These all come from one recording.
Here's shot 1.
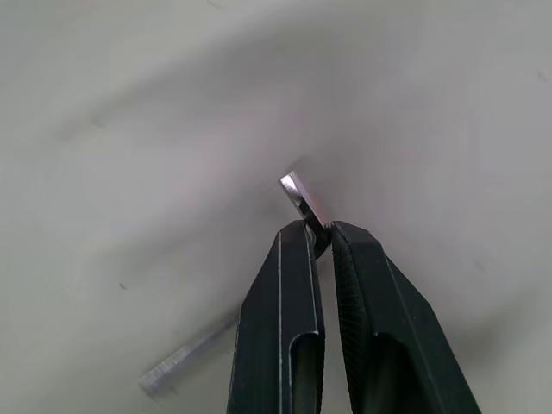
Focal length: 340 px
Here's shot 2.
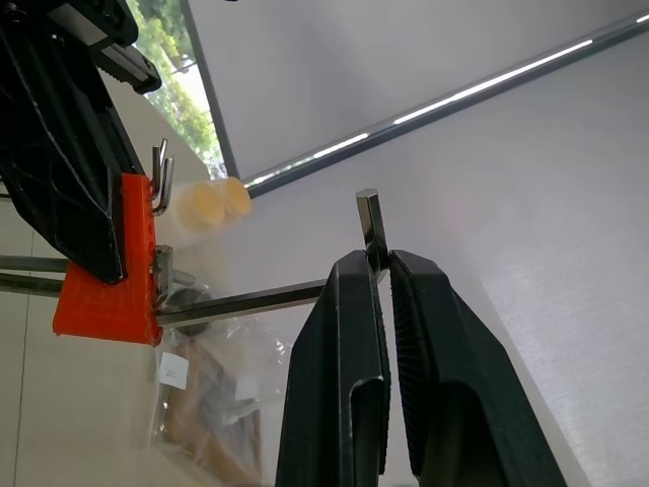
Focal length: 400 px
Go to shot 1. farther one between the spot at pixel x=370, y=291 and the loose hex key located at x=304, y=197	The loose hex key located at x=304, y=197.
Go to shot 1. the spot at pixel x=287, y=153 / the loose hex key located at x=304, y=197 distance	15 millimetres.
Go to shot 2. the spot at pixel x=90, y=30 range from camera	123 millimetres.
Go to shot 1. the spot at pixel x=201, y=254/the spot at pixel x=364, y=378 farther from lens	The spot at pixel x=201, y=254.
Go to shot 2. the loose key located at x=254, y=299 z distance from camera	116 millimetres.
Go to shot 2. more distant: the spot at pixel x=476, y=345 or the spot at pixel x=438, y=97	The spot at pixel x=438, y=97.
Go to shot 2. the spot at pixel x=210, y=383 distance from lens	425 millimetres.
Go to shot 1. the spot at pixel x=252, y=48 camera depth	108 millimetres.
